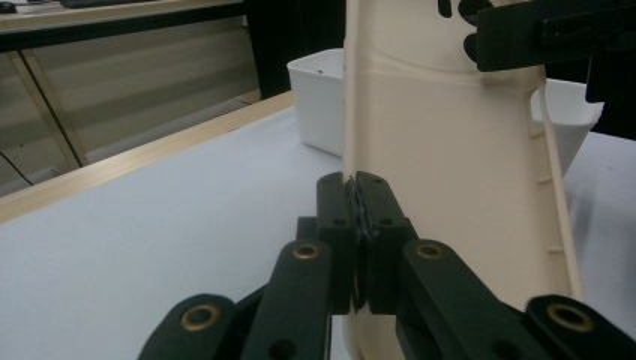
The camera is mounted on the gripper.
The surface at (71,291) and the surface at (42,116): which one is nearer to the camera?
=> The surface at (71,291).
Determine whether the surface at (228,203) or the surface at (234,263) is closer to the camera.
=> The surface at (234,263).
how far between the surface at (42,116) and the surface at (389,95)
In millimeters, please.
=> 1451 mm.
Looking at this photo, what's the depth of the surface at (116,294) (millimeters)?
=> 228 mm.
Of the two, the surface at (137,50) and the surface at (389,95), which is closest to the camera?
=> The surface at (389,95).
